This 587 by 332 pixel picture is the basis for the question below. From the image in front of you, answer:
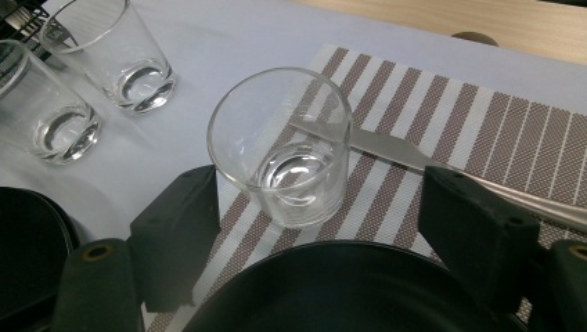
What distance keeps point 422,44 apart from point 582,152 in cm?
14.2

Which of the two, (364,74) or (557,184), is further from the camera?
(364,74)

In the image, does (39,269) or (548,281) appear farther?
(39,269)

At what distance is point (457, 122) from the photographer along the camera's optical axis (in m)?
0.224

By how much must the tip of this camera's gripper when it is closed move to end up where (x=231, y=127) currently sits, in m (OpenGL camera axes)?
(-0.044, 0.028, -0.059)

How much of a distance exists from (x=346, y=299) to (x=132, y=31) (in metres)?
0.248

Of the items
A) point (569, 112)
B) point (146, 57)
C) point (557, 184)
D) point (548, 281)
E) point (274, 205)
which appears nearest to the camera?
point (548, 281)

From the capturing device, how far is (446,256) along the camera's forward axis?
85 mm

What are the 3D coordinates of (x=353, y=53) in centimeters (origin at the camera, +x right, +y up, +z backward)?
(5.6, 10.3, -27.6)

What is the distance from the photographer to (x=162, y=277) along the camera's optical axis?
68mm

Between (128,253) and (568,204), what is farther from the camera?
(568,204)

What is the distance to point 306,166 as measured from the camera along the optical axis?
9.01 inches

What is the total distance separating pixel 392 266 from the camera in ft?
0.551

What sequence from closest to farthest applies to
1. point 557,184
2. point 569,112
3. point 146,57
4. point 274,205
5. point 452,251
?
point 452,251 < point 274,205 < point 557,184 < point 569,112 < point 146,57

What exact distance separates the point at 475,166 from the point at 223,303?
18.7 cm

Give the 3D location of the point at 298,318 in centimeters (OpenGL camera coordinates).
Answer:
(0.3, -9.0, -17.5)

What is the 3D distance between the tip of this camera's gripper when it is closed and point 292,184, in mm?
113

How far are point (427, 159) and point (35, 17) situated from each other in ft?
1.362

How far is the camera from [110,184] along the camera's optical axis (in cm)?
25.7

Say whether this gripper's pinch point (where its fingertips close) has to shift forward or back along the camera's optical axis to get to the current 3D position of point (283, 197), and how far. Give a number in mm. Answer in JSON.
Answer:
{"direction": "forward", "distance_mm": 38}

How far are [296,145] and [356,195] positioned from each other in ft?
0.204

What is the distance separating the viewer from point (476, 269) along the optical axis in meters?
0.073

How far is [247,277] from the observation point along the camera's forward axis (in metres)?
0.175

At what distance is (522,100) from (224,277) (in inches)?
9.92

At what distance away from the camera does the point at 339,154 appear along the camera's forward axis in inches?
5.95

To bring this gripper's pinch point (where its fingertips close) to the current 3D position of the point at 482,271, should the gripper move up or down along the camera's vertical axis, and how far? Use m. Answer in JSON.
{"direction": "down", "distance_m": 0.019}

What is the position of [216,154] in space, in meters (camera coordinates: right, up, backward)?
(-0.038, 0.006, -0.151)
